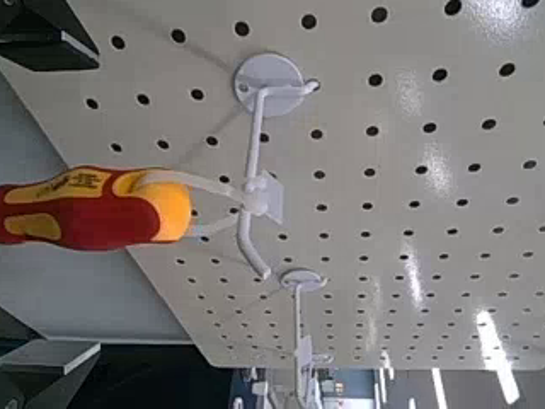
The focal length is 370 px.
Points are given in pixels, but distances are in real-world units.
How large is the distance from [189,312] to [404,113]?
0.925ft

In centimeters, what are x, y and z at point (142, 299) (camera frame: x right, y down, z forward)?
(-14.7, 10.7, 41.8)

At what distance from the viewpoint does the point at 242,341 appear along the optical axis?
1.351 ft

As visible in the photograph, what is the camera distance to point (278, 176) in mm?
221

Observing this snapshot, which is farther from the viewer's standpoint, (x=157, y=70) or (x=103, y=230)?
(x=157, y=70)

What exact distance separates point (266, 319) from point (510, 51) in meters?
0.296

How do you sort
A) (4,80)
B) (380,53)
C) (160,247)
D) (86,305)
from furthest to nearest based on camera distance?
1. (86,305)
2. (160,247)
3. (4,80)
4. (380,53)

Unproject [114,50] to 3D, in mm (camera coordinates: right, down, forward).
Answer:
(-72, -71, 171)

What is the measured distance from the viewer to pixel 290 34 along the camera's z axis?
6.27 inches

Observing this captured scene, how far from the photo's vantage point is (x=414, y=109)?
0.181 meters

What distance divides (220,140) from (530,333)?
0.353 m

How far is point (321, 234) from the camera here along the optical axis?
26.1cm

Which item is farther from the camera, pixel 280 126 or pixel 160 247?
pixel 160 247

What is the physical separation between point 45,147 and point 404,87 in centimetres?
23.8

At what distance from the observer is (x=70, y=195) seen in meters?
0.125

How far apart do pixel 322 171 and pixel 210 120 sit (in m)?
0.070

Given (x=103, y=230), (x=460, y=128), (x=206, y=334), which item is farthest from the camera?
(x=206, y=334)

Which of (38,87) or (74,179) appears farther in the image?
(38,87)

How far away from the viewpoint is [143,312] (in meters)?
0.445

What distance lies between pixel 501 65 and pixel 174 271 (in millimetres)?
265

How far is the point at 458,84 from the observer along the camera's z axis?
0.554 feet

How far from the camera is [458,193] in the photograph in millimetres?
219

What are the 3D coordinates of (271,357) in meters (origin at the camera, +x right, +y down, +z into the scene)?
(-0.001, 0.184, 0.443)
